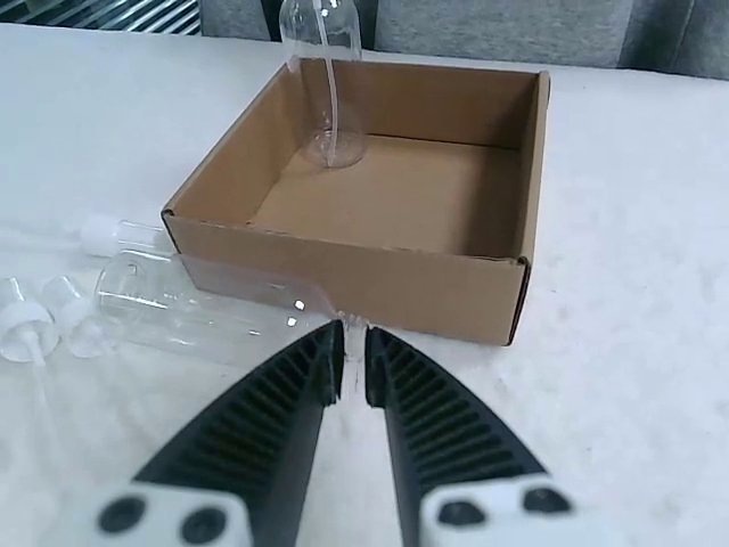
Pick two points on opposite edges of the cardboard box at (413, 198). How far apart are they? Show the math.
Real size ≈ 16.9 cm
Edges: (189, 177), (536, 210)
Apparent size = √((536 - 189)² + (210 - 177)²) = 349 px
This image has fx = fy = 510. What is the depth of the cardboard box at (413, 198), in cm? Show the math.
Depth = focal length · real size / apparent size = 510 · 16.9 / 349 = 24.7 cm
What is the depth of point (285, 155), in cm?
36.1
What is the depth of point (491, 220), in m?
0.315
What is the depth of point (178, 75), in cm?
45.8
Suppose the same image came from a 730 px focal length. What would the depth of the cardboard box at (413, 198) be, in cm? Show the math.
Depth = focal length · real size / apparent size = 730 · 16.9 / 349 = 35.3 cm
